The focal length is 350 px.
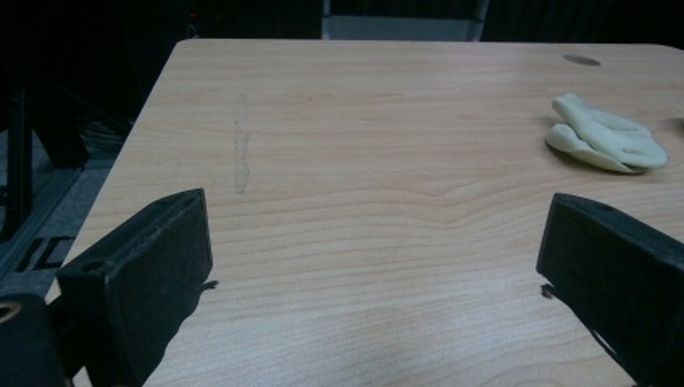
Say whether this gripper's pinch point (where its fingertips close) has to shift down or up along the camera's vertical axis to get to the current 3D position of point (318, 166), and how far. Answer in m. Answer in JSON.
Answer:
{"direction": "up", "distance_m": 0.026}

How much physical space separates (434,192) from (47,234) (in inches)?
38.55

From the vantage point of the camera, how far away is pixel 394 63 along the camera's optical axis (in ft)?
1.442

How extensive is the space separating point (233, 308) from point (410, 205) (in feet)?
0.386

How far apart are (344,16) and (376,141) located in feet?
3.762

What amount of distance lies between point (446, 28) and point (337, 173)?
127.2 centimetres

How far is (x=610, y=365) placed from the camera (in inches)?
5.60

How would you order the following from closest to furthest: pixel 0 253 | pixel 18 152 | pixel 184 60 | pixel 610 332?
pixel 610 332
pixel 184 60
pixel 0 253
pixel 18 152

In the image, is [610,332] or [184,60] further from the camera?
[184,60]

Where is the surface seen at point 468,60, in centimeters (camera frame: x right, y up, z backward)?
(17.2, 18.1, -47.4)

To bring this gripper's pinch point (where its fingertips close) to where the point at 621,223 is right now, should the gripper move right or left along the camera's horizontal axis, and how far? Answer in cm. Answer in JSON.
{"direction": "right", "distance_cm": 4.8}

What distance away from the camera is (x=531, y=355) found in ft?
0.470

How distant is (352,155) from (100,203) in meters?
0.161

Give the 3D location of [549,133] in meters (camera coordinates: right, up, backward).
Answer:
(0.167, 0.049, -0.281)

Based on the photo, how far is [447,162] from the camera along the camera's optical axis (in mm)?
258

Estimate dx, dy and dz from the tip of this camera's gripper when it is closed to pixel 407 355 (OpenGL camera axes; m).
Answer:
(0.017, -0.057, -0.026)

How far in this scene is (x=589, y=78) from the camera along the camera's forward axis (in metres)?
0.445

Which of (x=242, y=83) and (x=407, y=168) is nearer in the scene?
(x=407, y=168)

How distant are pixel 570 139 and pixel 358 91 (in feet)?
0.630

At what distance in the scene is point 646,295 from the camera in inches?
2.47

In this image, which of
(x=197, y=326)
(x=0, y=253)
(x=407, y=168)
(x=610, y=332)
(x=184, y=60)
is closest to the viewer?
(x=610, y=332)

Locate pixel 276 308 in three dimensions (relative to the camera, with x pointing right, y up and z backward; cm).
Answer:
(-2.9, -5.0, -15.3)

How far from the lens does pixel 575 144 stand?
26.2cm

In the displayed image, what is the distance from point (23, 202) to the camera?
0.853 m

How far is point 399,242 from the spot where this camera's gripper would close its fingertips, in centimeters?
8.1

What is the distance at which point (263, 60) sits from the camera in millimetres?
418

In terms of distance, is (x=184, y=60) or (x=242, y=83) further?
(x=184, y=60)
